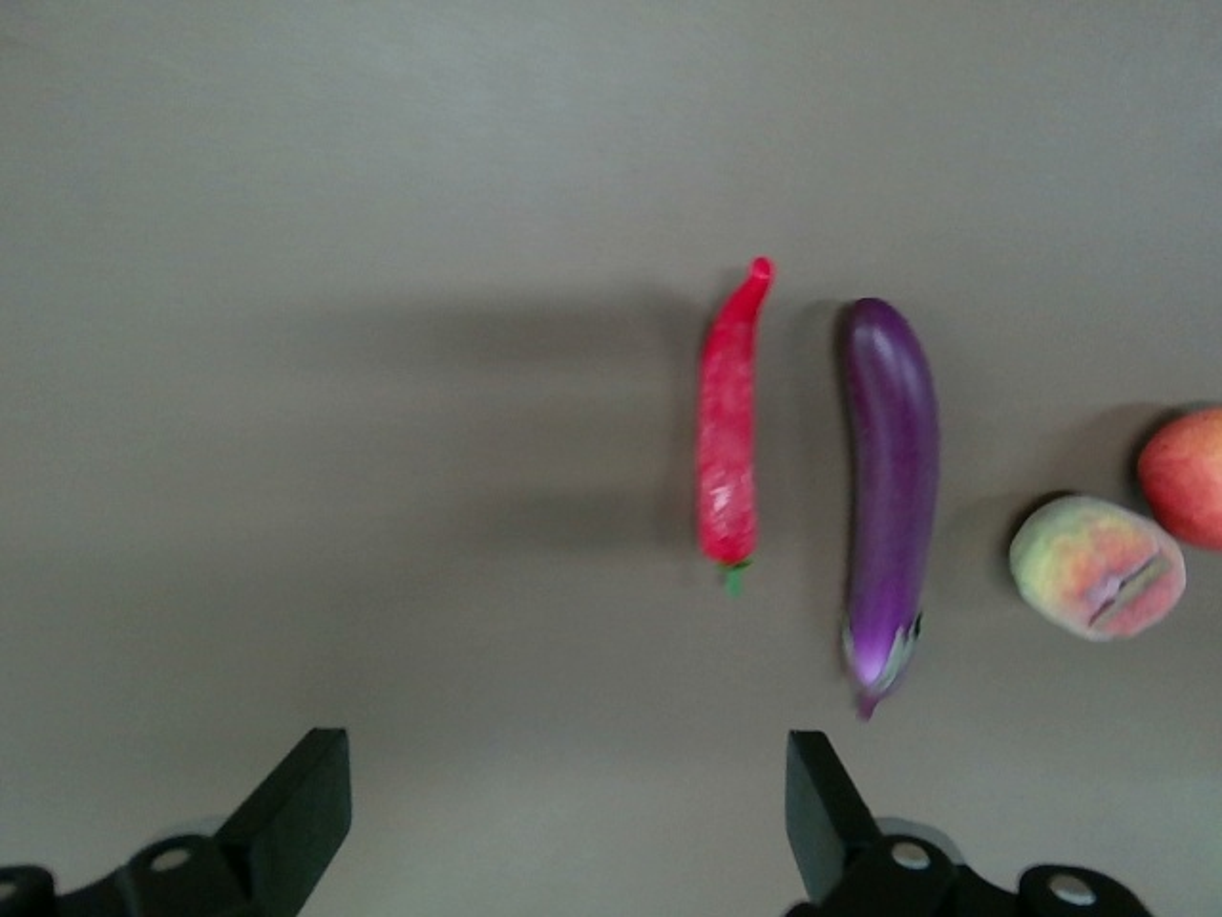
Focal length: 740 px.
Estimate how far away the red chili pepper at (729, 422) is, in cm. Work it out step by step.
Real span ≈ 14.4 cm
Edge pixels: (720, 567), (738, 287)
Apparent span = √((738 - 720)² + (567 - 287)²) = 281 px
Depth = focal length · real span / apparent span = 740 · 14.4 / 281 = 37.9 cm
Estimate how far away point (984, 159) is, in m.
0.349
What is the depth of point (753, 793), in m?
0.470
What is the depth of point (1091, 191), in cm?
36.1
